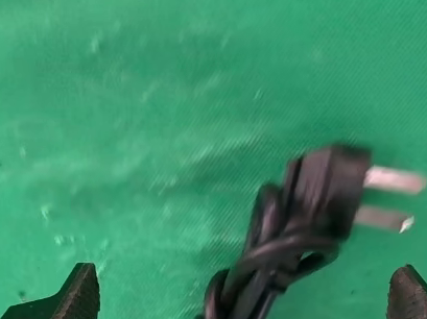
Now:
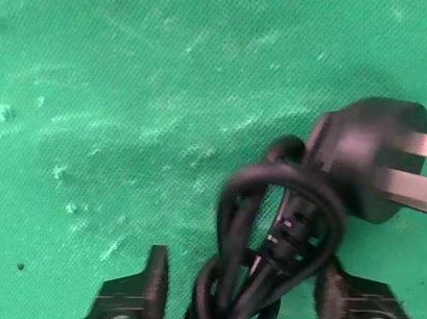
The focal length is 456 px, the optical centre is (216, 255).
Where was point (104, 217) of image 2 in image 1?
[89, 244]
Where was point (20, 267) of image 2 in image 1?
[21, 294]
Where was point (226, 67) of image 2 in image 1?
[178, 109]
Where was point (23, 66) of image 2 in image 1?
[4, 124]
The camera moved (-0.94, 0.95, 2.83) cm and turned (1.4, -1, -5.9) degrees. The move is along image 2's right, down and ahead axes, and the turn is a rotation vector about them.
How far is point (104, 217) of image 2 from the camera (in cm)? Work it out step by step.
In image 1: (89, 244)
Lens distortion: small
Corrected for the turn = (89, 244) rotated by (-1.4, 1, 5.9) degrees = (99, 243)
Shift in y = 243 - 217 = 26 px
Pixels from centre = 243 - 255 = -12 px
Depth = (focal length * move down - pixels from centre * move ahead) / shift = (456 * 0.95 - (-12) * 2.83) / 26 = (433.2 - (-33.96)) / 26 = 467.16 / 26 = 18.0 cm
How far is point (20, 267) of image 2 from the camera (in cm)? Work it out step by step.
In image 1: (21, 294)
Lens distortion: small
Corrected for the turn = (21, 294) rotated by (-1.4, 1, 5.9) degrees = (26, 285)
Shift in y = 285 - 267 = 18 px
Pixels from centre = 285 - 255 = 30 px
Depth = (focal length * move down - pixels from centre * move ahead) / shift = (456 * 0.95 - 30 * 2.83) / 18 = (433.2 - 84.9) / 18 = 348.3 / 18 = 19.4 cm
